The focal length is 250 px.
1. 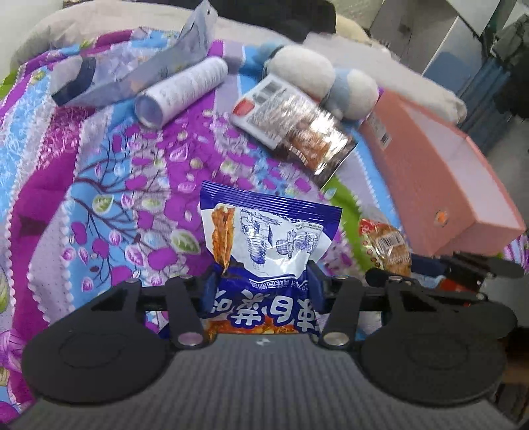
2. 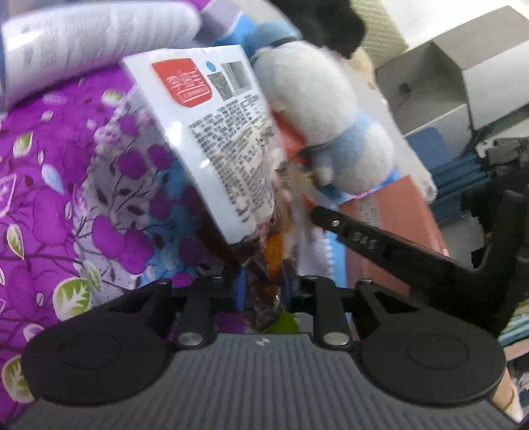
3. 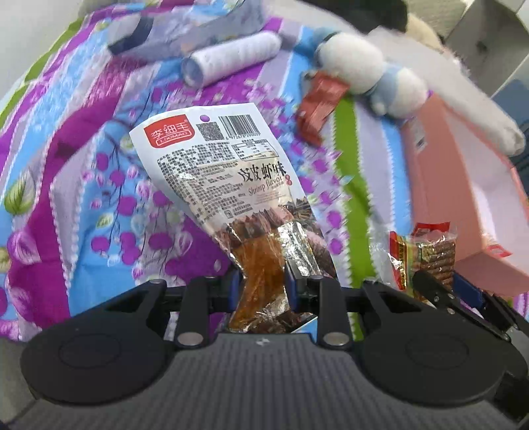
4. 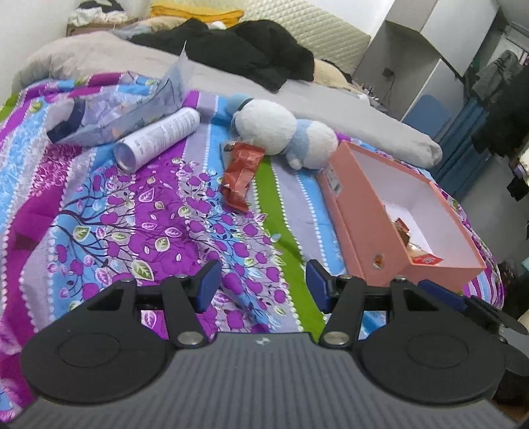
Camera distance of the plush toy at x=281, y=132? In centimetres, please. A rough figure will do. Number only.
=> 49
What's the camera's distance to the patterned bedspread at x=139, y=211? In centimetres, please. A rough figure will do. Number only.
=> 31
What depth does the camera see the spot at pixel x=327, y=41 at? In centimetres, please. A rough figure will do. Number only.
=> 165
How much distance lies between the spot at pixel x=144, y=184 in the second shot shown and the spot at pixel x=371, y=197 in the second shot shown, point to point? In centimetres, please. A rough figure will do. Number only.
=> 28
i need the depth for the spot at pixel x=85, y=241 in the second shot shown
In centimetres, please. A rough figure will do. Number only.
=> 10
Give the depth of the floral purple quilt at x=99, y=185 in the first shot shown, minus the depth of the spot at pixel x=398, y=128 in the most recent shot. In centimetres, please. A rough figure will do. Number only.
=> -85
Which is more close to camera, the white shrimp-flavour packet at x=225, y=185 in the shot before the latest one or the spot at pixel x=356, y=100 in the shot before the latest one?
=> white shrimp-flavour packet at x=225, y=185 in the shot before the latest one
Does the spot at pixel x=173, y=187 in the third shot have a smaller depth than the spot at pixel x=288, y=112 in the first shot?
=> yes
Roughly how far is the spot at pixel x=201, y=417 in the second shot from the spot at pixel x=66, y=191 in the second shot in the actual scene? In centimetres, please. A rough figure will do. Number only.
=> 13
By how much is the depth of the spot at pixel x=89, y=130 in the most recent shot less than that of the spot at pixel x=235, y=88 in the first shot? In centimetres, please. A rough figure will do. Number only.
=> 12
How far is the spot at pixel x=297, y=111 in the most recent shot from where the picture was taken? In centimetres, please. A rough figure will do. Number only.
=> 67
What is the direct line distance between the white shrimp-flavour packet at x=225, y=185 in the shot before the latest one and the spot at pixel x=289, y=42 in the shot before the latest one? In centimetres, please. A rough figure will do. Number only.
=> 44
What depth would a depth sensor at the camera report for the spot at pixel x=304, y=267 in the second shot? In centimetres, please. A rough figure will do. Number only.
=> 23
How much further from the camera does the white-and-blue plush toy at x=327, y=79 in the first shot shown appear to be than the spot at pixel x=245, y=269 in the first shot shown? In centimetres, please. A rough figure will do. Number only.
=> 27
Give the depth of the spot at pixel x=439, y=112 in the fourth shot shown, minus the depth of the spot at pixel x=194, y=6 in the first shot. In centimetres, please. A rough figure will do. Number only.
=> 102
